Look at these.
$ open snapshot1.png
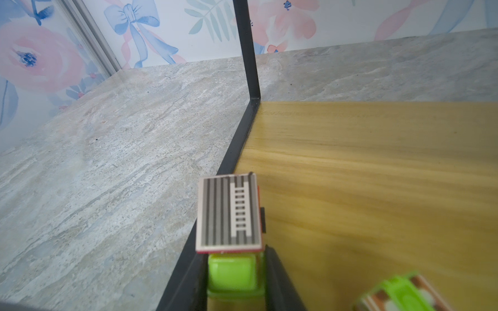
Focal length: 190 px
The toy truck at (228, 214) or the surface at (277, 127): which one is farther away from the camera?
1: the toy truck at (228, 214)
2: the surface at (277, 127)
2
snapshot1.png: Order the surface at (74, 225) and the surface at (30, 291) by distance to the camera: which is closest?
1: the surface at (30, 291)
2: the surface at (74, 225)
1
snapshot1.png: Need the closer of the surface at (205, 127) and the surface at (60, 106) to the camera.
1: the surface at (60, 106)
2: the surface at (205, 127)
2
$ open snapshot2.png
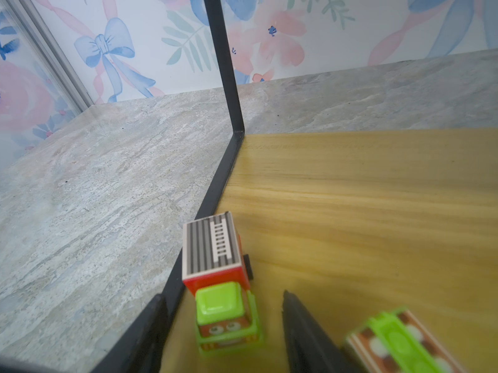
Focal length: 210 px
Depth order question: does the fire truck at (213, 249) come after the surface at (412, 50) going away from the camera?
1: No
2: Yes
1
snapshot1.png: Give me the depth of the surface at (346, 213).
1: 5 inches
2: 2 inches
1
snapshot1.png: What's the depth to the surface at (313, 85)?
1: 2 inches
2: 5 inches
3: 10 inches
3
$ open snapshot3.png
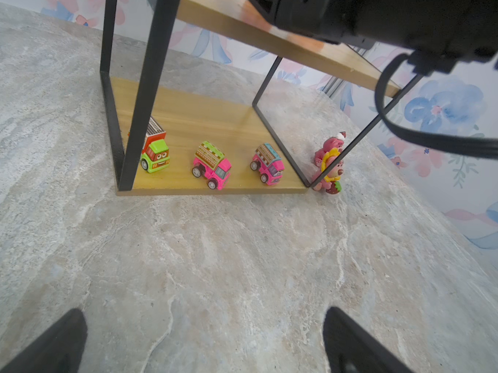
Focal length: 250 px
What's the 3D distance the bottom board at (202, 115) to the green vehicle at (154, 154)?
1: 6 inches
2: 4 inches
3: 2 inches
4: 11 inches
1
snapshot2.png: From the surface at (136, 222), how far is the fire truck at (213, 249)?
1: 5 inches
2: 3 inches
1
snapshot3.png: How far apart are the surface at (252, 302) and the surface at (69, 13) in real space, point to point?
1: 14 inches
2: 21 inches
2
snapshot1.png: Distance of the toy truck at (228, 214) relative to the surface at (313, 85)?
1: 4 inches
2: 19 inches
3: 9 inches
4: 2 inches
3
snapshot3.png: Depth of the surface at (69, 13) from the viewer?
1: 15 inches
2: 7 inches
1
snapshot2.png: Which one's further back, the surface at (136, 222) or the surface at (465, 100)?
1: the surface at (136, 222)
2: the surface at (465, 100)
2
